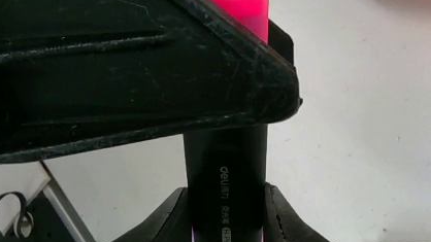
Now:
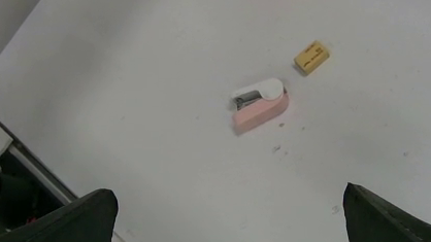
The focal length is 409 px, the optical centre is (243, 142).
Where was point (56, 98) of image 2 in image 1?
hidden
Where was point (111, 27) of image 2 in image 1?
hidden
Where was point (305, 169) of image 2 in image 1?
out of view
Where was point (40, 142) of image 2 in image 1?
[85, 197]
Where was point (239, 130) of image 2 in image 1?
out of view
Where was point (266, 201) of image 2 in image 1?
out of view
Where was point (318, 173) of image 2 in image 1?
out of view
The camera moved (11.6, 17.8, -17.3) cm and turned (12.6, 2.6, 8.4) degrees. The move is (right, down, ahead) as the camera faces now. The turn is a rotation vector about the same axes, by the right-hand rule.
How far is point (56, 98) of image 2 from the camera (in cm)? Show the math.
Same point in image 1: hidden, so can't triangulate
Depth by eye ≈ 59.7 cm
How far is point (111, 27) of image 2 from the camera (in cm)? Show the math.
Same point in image 1: hidden, so can't triangulate
Depth by eye ≈ 60.1 cm
